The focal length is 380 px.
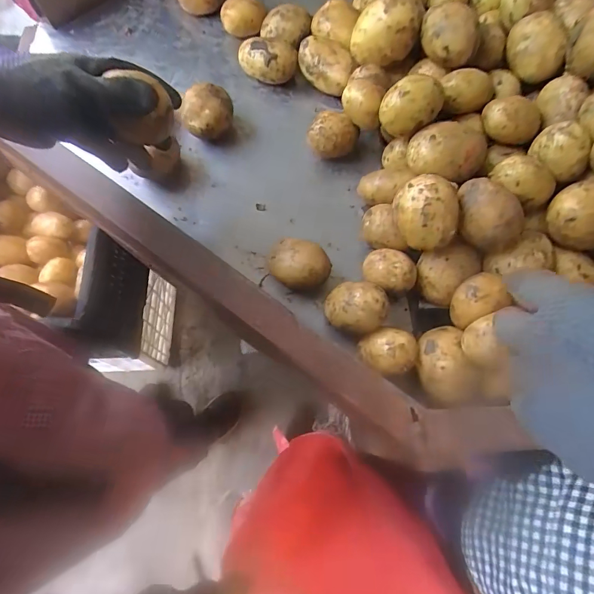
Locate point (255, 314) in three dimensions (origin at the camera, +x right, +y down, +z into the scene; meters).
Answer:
(-0.037, 0.016, 0.340)

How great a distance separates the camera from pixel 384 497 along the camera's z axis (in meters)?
0.612

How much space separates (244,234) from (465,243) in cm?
23.0

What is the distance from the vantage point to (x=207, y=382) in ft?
3.440

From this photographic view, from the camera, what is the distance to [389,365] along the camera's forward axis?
1.099ft

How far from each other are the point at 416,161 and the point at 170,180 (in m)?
0.276

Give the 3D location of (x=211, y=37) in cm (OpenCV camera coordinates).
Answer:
(-11.5, -35.1, 52.0)

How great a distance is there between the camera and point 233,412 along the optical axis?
0.960 metres

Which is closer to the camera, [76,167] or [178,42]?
[76,167]

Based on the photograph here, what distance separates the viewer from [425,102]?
14.52 inches

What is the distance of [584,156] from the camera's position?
1.187 ft

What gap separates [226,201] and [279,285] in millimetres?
126

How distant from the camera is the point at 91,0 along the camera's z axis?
1.717ft

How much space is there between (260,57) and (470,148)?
0.869ft

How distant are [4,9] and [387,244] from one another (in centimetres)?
192.8

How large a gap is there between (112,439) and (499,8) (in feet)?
2.244

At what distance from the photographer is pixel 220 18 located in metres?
0.508

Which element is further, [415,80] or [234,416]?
[234,416]

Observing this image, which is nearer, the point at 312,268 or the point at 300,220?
the point at 312,268

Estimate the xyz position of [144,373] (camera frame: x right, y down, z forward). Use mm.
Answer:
(-407, 205, 1022)

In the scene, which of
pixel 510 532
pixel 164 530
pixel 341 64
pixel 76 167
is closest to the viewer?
pixel 510 532

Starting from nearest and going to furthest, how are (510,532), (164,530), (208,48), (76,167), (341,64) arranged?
1. (510,532)
2. (76,167)
3. (341,64)
4. (208,48)
5. (164,530)

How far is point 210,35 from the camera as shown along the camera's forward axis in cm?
52.1
